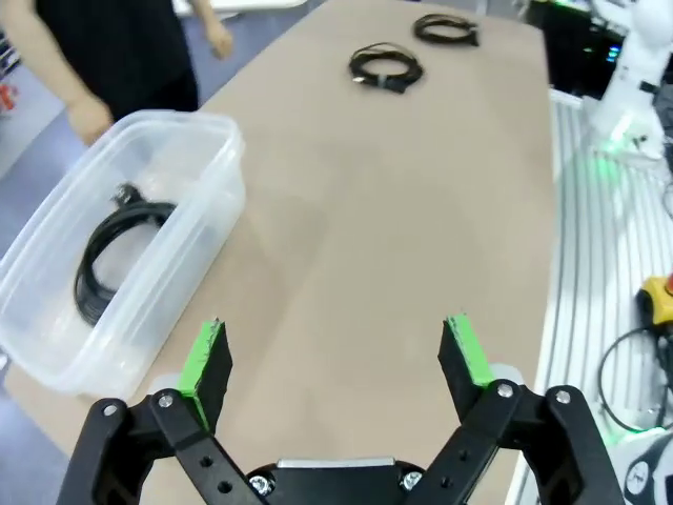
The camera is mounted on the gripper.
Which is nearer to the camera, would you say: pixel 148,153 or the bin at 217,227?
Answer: It looks like the bin at 217,227 is nearer.
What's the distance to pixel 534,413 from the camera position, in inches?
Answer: Its depth is about 3.6 inches.
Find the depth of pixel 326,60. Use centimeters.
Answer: 68.2 centimeters or so.
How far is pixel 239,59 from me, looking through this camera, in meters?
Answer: Depth: 2.343 meters.
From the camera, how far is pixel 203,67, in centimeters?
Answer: It's about 233.8 centimeters away.
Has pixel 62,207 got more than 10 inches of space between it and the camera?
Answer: Yes
